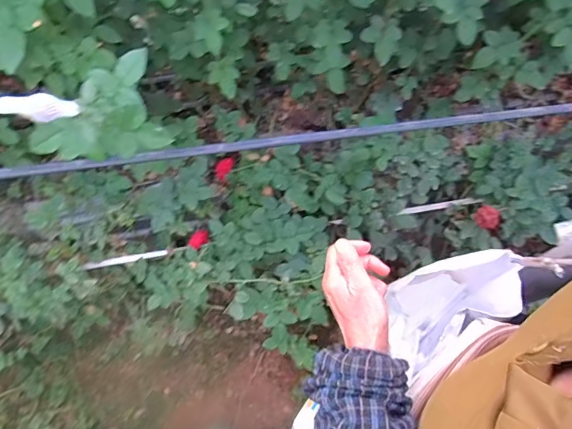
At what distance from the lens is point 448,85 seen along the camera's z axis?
1266 millimetres

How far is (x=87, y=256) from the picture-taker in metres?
1.18

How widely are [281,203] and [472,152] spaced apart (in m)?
0.53

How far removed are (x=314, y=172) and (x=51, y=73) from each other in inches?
23.23

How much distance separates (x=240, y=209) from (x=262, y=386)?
1.765ft

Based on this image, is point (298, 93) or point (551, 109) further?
point (298, 93)

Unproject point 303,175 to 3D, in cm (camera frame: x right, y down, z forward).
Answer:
(4.2, -9.5, 107.2)

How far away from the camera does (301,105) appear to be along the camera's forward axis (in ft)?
4.10

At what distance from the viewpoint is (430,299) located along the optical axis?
2.585ft

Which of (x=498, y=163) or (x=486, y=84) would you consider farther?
(x=498, y=163)

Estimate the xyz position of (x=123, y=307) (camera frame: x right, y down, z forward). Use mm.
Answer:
(-509, 292, 1380)

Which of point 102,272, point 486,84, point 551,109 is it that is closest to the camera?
point 551,109

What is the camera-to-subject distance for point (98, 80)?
606 mm

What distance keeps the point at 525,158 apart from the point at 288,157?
600 mm

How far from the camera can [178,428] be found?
4.237 feet

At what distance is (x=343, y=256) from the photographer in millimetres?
446

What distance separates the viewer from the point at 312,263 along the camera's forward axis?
1029 mm

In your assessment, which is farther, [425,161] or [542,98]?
[542,98]

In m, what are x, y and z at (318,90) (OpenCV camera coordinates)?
(0.083, -0.318, 1.127)

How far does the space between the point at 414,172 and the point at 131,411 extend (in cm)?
109.1

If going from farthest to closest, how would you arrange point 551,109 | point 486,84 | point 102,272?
point 102,272
point 486,84
point 551,109

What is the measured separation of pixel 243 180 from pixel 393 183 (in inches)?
15.36

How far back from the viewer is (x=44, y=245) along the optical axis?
1136 mm
